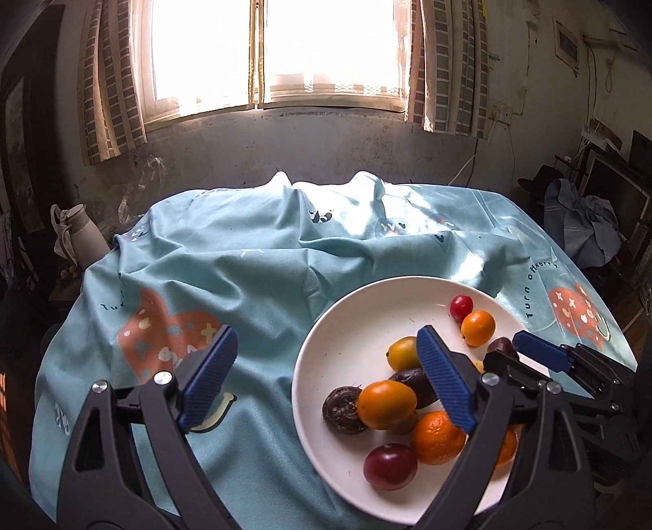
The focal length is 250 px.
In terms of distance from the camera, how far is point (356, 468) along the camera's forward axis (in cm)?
14.0

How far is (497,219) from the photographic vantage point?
430 mm

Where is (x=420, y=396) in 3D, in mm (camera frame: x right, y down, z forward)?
(71, 104, 160)

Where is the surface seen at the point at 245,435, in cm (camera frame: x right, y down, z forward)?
(-6.6, 14.5, 16.1)

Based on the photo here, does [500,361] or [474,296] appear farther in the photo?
[474,296]

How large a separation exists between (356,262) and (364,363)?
123 millimetres

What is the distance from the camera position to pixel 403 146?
0.90m

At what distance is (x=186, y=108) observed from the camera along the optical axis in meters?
0.69

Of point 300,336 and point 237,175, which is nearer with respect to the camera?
point 300,336

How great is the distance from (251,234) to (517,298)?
417 millimetres

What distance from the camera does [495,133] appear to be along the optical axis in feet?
2.74

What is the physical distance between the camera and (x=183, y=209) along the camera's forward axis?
0.45 metres

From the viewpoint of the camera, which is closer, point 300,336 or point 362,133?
point 300,336

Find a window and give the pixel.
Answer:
[281, 53]

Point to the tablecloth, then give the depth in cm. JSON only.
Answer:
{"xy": [253, 261], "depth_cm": 27.2}

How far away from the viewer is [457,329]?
0.804 feet

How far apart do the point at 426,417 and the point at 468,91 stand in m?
0.93

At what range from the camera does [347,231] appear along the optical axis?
0.39m

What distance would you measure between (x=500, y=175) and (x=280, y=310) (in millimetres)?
1217
